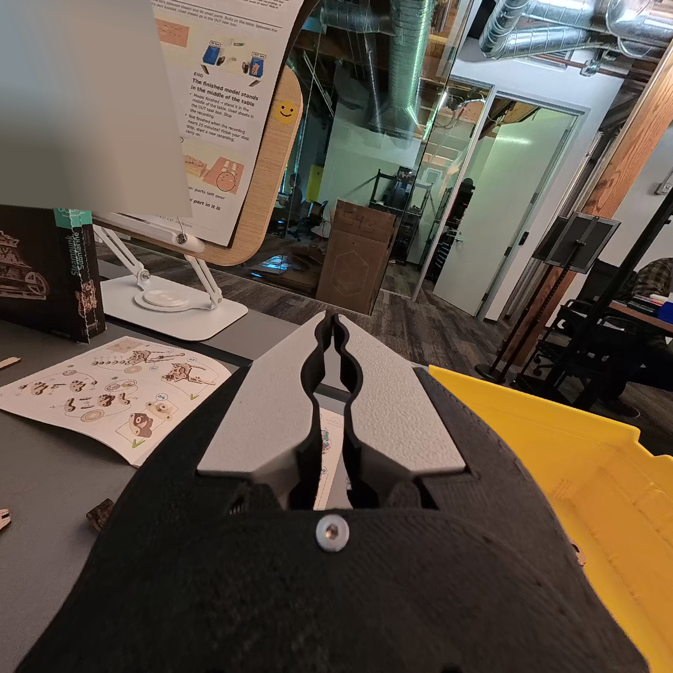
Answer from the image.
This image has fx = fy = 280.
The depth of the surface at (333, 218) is 2.59 m.
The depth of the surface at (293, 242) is 4.34 m.
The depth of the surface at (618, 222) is 1.60 m.
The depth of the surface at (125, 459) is 0.22 m.
